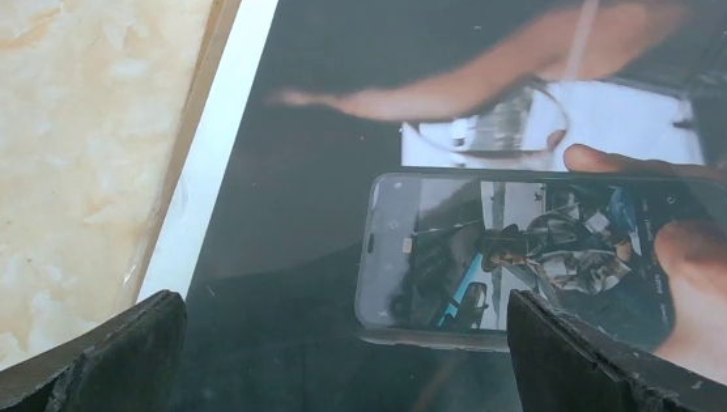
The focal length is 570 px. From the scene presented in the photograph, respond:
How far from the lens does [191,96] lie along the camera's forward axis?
24.2 centimetres

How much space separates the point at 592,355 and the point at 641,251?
0.117 m

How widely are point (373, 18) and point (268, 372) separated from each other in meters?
0.164

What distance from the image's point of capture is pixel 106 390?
0.099 metres

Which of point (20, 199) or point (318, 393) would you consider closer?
point (318, 393)

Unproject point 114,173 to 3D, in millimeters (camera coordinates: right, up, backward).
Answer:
(-101, 13, -225)

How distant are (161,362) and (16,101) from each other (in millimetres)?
179

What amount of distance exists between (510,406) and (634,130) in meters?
0.123

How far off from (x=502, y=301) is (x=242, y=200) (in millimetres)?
102

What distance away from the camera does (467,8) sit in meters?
0.264

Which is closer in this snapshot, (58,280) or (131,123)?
(58,280)

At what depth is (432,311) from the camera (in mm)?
191

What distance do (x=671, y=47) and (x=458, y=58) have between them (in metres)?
0.092

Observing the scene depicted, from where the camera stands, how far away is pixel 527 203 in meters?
0.212

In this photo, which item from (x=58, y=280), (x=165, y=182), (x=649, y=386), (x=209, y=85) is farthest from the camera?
(x=209, y=85)

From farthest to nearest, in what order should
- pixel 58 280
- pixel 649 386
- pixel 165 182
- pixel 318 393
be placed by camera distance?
pixel 165 182 → pixel 58 280 → pixel 318 393 → pixel 649 386

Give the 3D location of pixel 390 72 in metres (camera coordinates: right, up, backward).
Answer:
(0.011, 0.057, -0.245)

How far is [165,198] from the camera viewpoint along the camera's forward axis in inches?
8.57

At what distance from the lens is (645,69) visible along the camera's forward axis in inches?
9.63

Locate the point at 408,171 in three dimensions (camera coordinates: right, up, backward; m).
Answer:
(0.017, 0.013, -0.220)

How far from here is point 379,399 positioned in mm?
176

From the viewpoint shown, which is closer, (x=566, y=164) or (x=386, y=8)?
(x=566, y=164)

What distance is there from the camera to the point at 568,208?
21.1 cm
